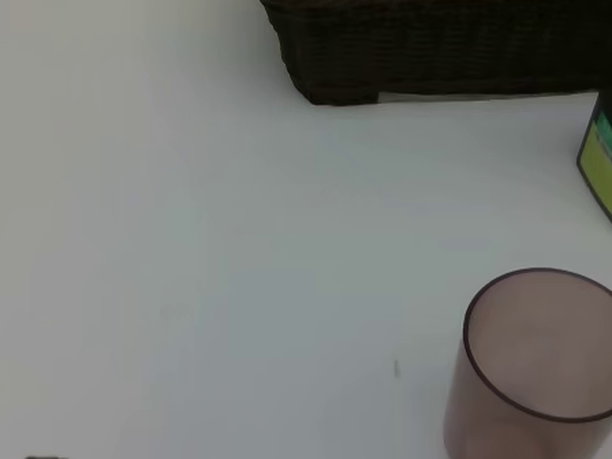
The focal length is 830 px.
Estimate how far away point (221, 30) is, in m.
0.591
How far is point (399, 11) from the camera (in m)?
0.473
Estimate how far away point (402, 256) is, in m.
0.459
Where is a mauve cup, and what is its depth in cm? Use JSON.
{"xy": [553, 354], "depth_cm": 36.0}
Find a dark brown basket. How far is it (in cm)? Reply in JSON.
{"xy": [372, 21], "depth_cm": 47.8}
